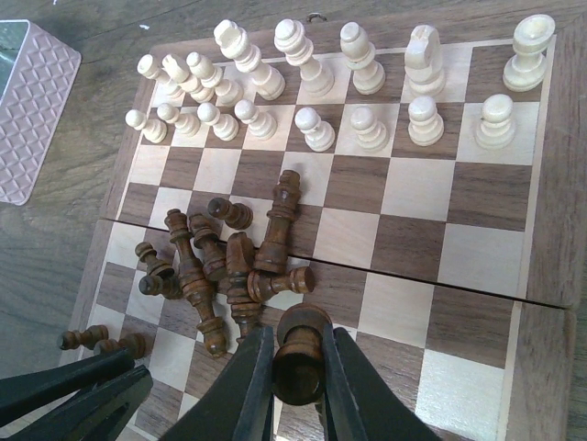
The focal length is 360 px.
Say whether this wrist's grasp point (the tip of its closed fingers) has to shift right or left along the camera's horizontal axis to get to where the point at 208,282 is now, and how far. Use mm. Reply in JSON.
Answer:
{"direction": "left", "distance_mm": 48}

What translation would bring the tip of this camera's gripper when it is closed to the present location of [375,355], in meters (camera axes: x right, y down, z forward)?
(0.037, 0.027, 0.069)

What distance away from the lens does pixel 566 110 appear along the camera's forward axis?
15.2 cm

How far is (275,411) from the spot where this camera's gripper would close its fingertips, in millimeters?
104

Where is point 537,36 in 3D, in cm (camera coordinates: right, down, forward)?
(9.5, -7.1, 13.7)

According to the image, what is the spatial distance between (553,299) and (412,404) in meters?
0.072

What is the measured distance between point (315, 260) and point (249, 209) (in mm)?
50

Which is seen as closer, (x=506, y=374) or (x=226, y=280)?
(x=506, y=374)

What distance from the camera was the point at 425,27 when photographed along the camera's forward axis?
0.148 m

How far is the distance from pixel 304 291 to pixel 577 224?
0.118 meters

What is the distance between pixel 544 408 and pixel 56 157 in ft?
1.370

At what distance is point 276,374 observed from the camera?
8.5cm

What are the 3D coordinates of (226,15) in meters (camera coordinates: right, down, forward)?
(-0.054, -0.169, 0.293)

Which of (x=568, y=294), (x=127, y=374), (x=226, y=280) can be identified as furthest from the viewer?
(x=226, y=280)

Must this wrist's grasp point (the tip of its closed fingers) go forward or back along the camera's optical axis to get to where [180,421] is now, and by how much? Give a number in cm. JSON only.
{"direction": "back", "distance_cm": 4.1}

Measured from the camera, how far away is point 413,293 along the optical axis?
6.39 inches

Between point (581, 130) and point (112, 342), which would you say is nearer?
point (581, 130)

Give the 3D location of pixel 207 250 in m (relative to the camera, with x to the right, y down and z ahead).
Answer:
(-0.047, 0.017, 0.201)

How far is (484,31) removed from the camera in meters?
0.175

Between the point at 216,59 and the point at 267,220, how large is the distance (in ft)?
0.421

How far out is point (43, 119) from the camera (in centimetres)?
35.2

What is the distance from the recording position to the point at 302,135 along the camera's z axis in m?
0.206

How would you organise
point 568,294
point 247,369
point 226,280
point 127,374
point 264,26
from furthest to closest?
1. point 264,26
2. point 226,280
3. point 127,374
4. point 568,294
5. point 247,369

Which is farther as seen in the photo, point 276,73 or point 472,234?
point 276,73

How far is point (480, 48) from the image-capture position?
174 mm

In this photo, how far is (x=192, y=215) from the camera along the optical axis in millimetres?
212

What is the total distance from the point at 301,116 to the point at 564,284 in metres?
0.134
